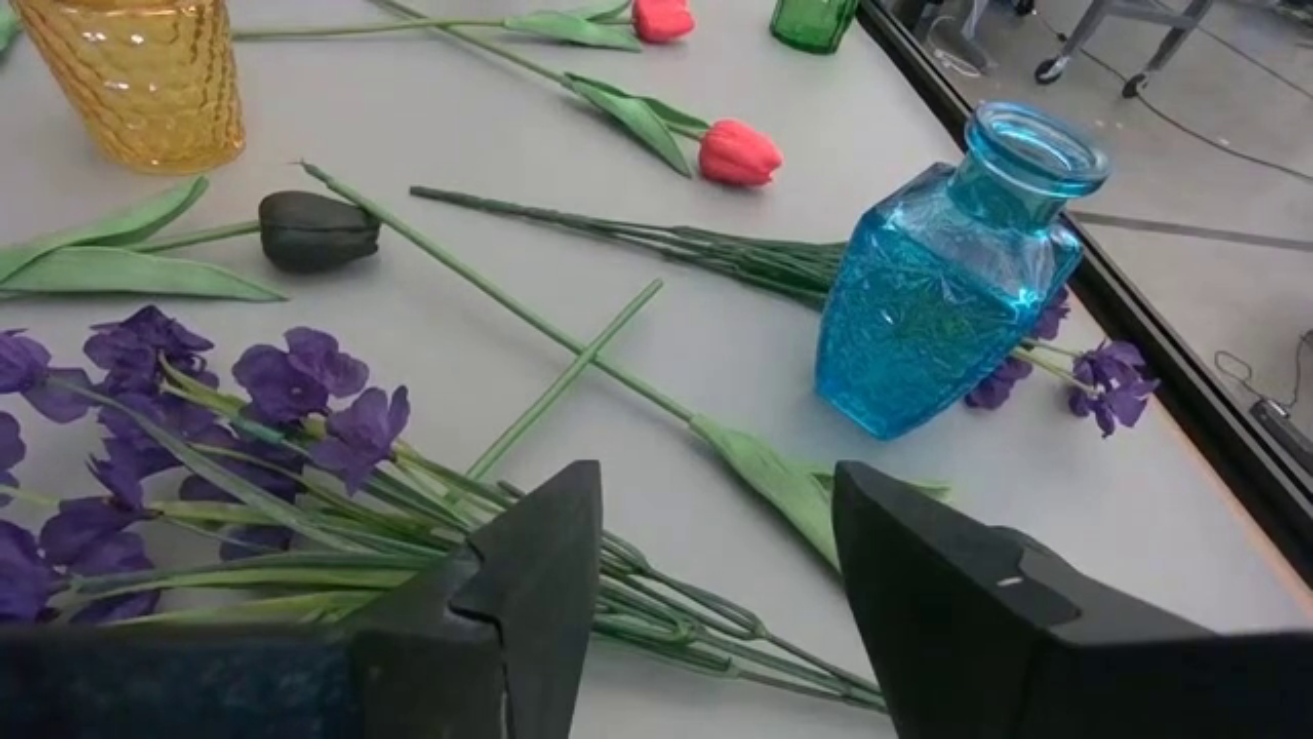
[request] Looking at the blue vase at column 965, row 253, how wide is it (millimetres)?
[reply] Maybe 64 millimetres.
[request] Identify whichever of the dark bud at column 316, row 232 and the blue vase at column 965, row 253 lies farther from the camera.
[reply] The dark bud, I'd say.
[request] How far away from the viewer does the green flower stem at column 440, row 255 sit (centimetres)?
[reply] Roughly 28.0 centimetres.
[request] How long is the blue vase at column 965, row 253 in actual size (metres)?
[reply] I make the blue vase at column 965, row 253 about 0.126 metres.
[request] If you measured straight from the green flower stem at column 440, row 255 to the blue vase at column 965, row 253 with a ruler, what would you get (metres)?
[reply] roughly 0.204 metres
